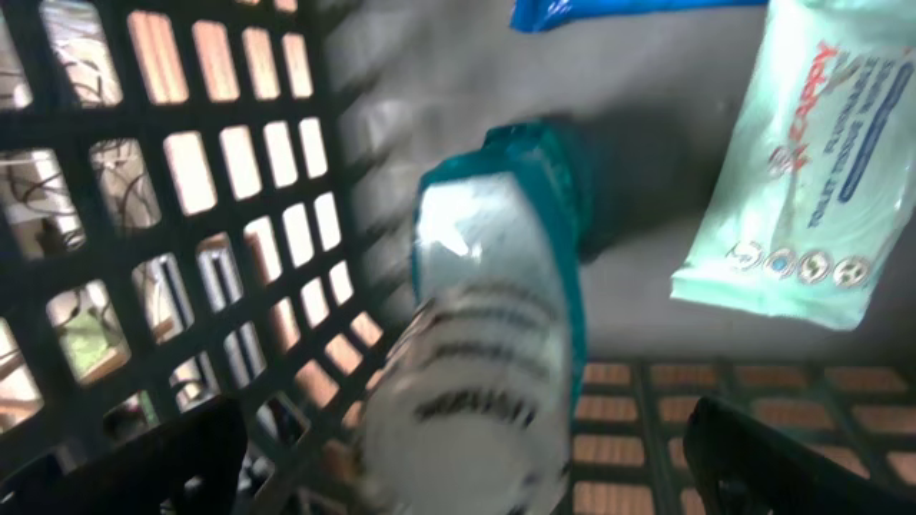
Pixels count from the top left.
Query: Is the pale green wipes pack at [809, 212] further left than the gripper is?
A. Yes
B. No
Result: B
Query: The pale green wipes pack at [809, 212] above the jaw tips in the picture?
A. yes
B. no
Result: A
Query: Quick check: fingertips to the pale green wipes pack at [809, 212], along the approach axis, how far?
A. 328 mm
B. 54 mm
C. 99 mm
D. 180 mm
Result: C
